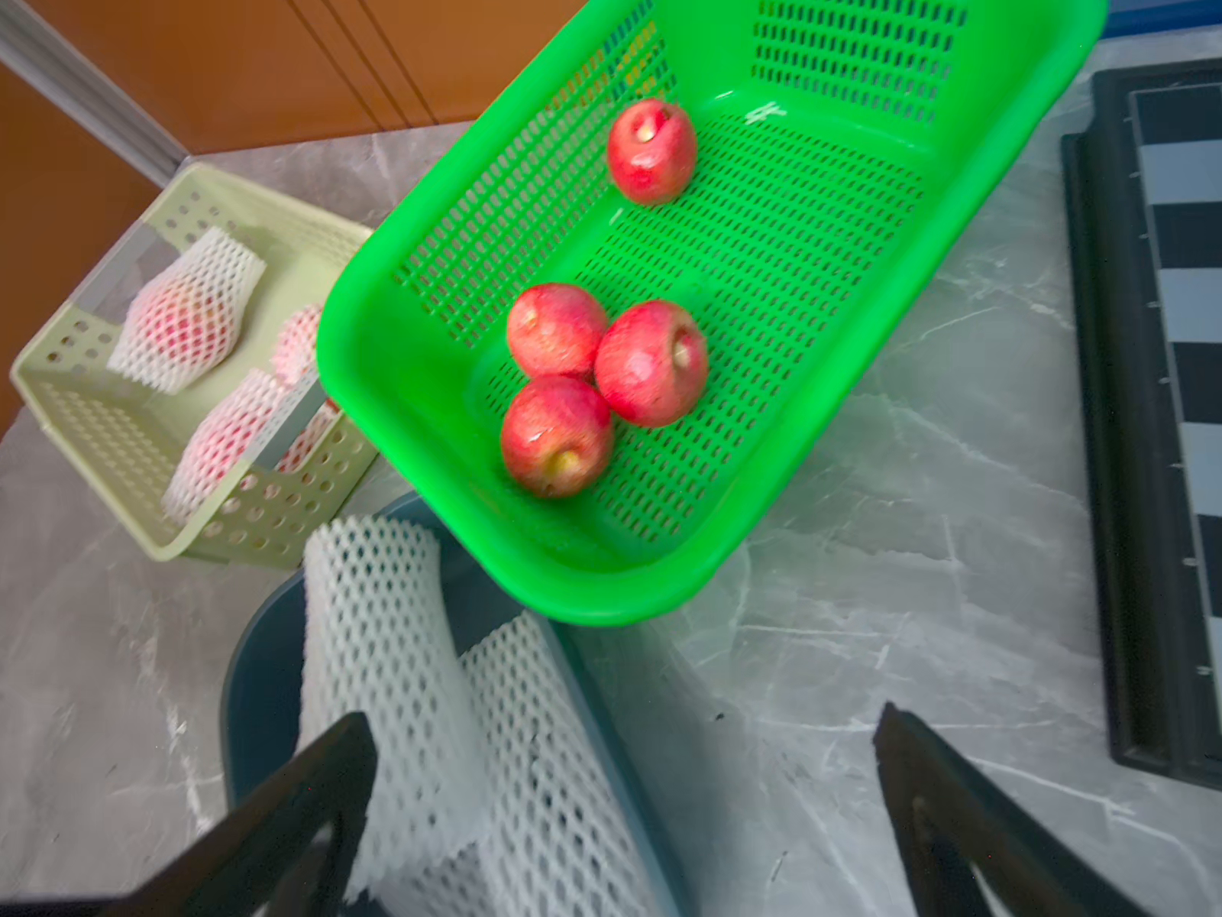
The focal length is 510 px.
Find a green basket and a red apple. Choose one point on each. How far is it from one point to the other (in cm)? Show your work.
Green basket: pixel (864, 109), depth ≈ 34.0 cm
Red apple: pixel (651, 141), depth ≈ 33.0 cm
Difference in the image plane ≈ 14.5 cm
Depth difference = 34.0 - 33.0 = 1.0 cm
Distance = √(difference in the image plane² + depth difference²) = √(14.5² + 1.0²) = 14.5 cm
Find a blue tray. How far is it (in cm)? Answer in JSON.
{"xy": [263, 679], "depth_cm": 26.3}
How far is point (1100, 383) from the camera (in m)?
0.246
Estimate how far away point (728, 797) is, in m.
0.234
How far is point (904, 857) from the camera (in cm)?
8.8
